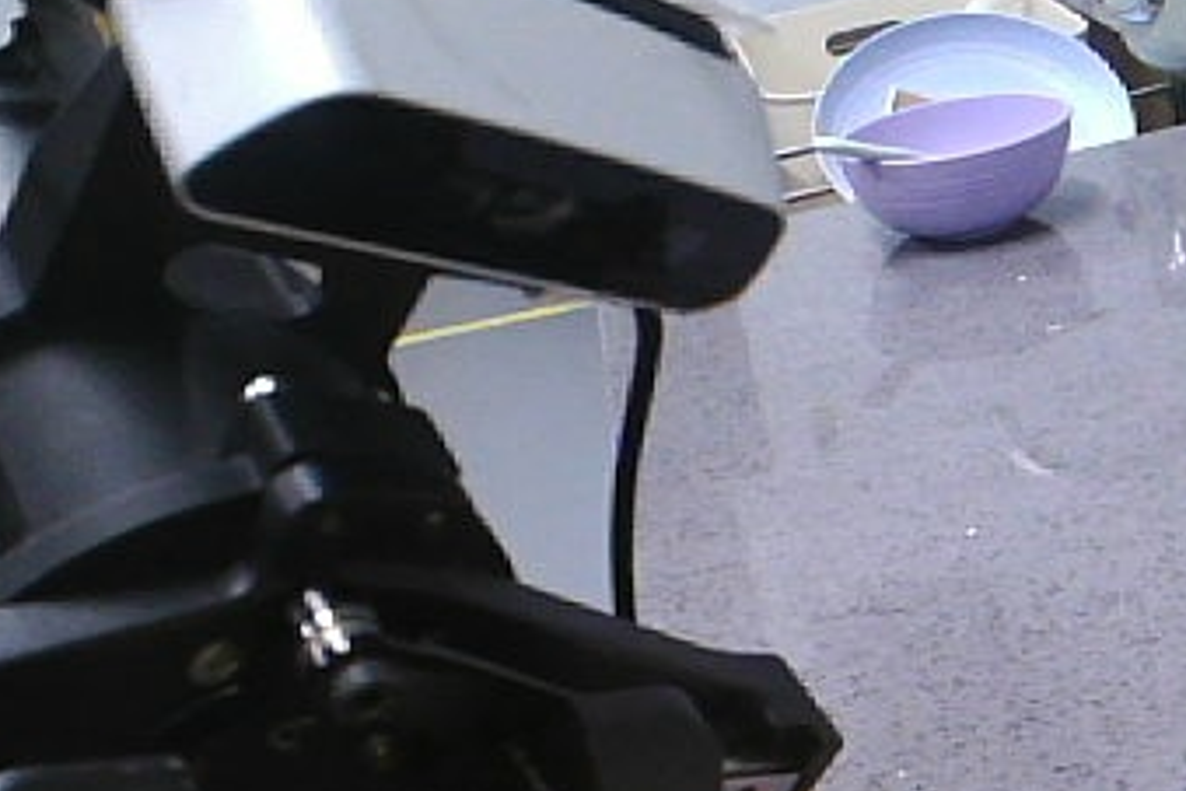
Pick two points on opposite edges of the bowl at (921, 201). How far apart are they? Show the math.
Physical size ~ 11.5 cm
Edges: (844, 168), (1061, 168)
Size in the image = 1061 - 844 = 217 px
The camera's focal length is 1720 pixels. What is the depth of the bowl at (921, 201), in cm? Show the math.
Distance from the camera = focal length * physical size / size in the image = 1720 * 11.5 / 217 = 91.2 cm
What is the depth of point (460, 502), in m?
0.18
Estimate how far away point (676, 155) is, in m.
0.18
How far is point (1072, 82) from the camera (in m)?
1.17
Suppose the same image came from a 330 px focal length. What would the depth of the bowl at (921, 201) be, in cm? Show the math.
Distance from the camera = focal length * physical size / size in the image = 330 * 11.5 / 217 = 17.5 cm
